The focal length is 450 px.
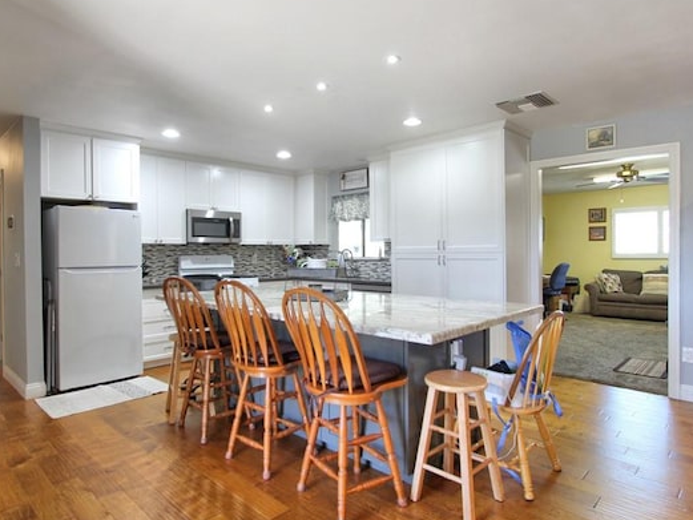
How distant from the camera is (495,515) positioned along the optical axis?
201 centimetres

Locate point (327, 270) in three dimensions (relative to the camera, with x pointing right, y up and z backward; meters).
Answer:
(-0.26, -0.14, -5.93)

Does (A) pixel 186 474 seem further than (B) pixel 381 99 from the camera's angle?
No

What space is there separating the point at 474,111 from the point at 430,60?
1.13m

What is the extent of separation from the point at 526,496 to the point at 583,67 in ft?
8.11

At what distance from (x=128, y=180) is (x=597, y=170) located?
260 inches

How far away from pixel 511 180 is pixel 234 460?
10.8 feet

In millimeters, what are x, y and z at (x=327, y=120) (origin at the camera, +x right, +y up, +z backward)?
(-166, 1203, -3829)

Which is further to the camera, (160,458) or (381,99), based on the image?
(381,99)

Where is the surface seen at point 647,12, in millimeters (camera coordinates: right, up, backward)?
(1425, 1178, -2180)

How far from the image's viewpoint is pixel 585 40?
2.46 meters

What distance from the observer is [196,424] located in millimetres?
3032

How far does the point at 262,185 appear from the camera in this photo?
587 cm

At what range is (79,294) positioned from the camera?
383 centimetres

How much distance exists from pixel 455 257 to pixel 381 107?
1651mm

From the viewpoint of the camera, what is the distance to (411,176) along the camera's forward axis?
4.68 m

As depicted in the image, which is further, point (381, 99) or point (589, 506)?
point (381, 99)

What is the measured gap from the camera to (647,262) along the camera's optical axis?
28.1ft

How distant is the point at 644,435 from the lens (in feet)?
9.70

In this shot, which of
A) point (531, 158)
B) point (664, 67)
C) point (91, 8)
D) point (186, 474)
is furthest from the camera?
point (531, 158)

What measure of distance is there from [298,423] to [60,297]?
2.45m

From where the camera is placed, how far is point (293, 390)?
2.89 metres

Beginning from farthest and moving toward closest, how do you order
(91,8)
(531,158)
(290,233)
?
(290,233)
(531,158)
(91,8)
